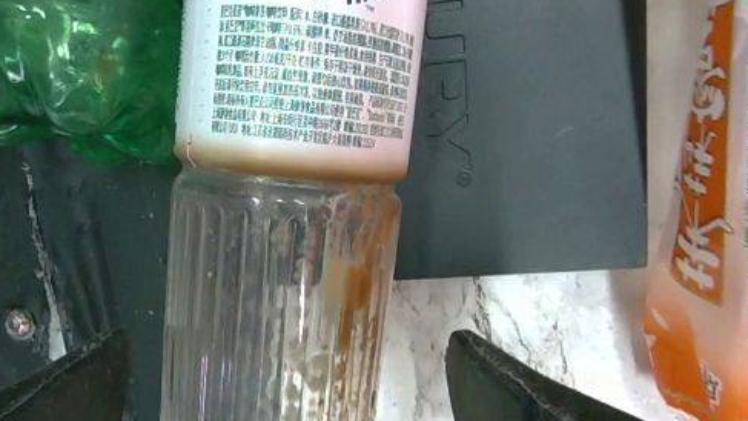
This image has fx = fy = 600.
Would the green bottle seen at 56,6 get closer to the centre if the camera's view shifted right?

No.

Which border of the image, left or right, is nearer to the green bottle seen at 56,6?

Left.

